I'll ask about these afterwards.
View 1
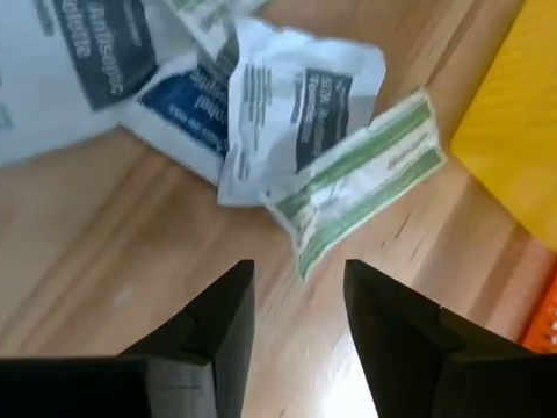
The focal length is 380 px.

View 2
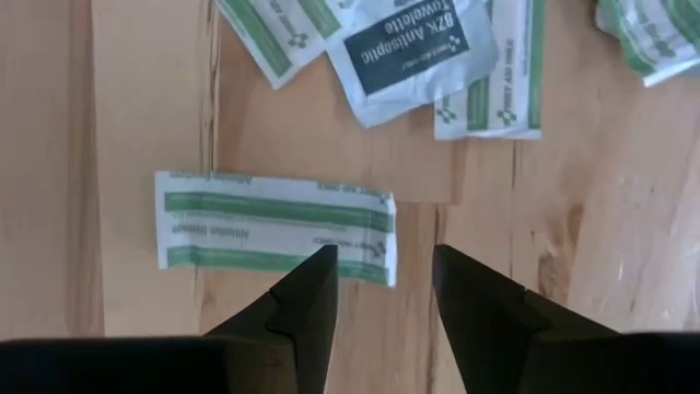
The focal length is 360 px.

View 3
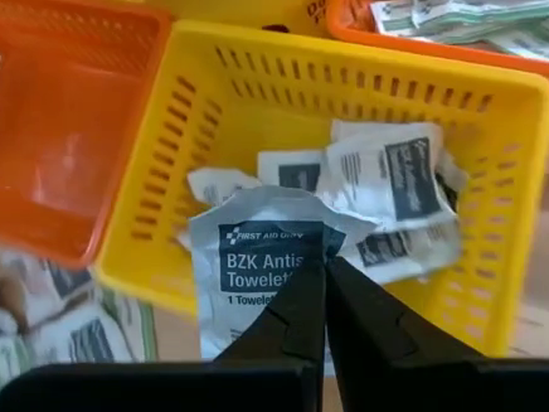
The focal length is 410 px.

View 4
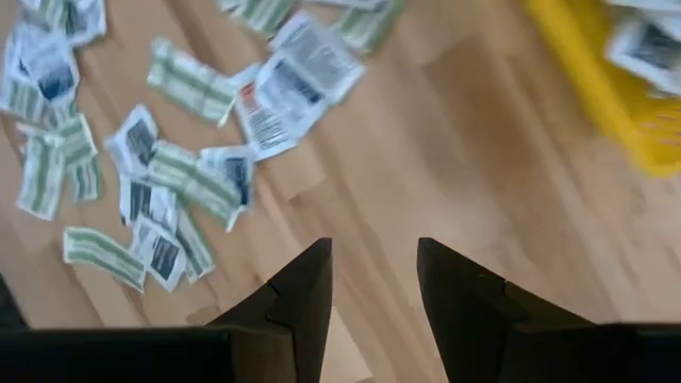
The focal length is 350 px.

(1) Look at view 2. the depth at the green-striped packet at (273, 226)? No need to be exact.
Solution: 13 centimetres from the camera.
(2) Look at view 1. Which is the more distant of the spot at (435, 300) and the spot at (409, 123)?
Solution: The spot at (435, 300) is the more distant one.
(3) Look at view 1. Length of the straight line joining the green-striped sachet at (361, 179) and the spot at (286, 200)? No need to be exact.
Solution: My estimate is 3 centimetres.
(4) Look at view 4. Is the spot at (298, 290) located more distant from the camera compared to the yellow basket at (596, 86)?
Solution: No
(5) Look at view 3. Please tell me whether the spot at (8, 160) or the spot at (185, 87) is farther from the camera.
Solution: The spot at (8, 160) is the farther one.
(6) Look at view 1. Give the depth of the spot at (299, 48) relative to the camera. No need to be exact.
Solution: Close to 11 centimetres.
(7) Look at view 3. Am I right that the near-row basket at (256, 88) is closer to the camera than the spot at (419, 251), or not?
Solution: No
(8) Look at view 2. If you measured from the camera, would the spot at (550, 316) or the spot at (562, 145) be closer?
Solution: The spot at (550, 316) is nearer the lens.
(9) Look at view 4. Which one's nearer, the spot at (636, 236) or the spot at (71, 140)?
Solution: the spot at (636, 236)
